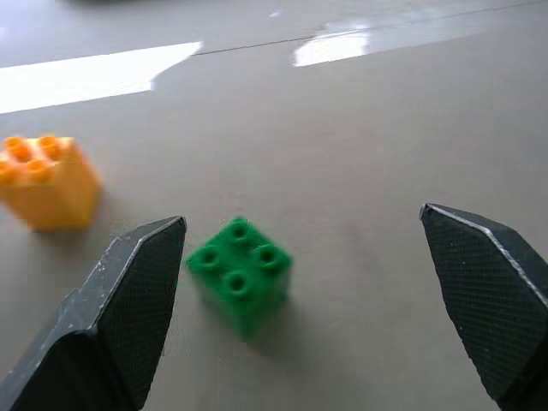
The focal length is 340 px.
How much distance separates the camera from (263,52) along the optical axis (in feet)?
0.900

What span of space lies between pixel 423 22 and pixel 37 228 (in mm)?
338

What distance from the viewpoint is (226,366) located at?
0.122 m

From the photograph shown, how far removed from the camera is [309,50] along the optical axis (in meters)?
0.276

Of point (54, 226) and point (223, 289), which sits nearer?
point (223, 289)

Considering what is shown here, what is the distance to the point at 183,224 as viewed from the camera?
0.097 meters

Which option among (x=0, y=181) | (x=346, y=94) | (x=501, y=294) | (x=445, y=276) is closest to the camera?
(x=501, y=294)

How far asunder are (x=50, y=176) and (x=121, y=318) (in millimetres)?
118

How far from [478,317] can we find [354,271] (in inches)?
3.01

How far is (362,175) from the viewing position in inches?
7.42

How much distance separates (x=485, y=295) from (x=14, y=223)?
201mm

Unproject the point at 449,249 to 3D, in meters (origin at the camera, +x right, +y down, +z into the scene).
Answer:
(0.045, 0.011, 0.086)

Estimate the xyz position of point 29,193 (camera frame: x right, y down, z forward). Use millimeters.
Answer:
(-111, -6, 152)

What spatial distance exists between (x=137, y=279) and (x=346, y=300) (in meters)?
0.096

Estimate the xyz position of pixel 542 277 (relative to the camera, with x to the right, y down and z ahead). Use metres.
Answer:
(0.049, 0.013, 0.061)

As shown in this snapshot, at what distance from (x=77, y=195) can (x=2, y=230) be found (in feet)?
0.134

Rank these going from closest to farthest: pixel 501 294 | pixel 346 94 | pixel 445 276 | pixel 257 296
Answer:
pixel 501 294, pixel 445 276, pixel 257 296, pixel 346 94

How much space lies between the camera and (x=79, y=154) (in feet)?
0.558

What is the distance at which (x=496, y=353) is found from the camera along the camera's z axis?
0.224 feet

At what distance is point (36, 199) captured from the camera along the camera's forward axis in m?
0.154

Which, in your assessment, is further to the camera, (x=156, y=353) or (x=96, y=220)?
(x=96, y=220)

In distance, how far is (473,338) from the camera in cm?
7.6

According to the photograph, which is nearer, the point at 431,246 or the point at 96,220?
the point at 431,246
